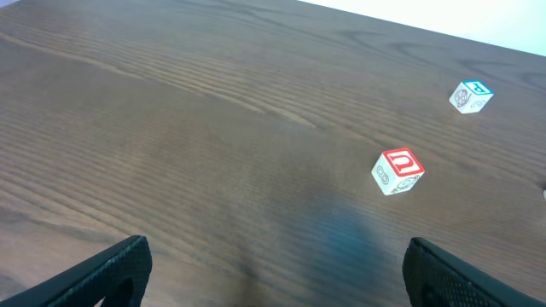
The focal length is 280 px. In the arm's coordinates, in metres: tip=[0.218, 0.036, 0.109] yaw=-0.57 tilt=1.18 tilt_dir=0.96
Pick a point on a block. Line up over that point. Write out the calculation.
Block: pixel (398, 170)
Going straight down, the gripper lands: below the picture
Offset right in the picture ≈ 0.121 m
Offset up in the picture ≈ 0.117 m
Picture right, in the arm's axes = (cos(yaw), sin(yaw)) = (cos(-0.57), sin(-0.57)) = (0.842, -0.540)
Picture up, in the arm's axes = (-sin(yaw), cos(yaw)) = (0.540, 0.842)
Move = offset right * picture right + offset up * picture up = 0.121 * (0.842, -0.540) + 0.117 * (0.540, 0.842) = (0.165, 0.033) m
Goal = tip + move = (0.218, 0.036) + (0.165, 0.033) = (0.383, 0.069) m
Distance to move = sqrt(0.165^2 + 0.033^2) = 0.168 m
Lined up before moving (within 0.02 m)? 0.168 >= 0.02, so no
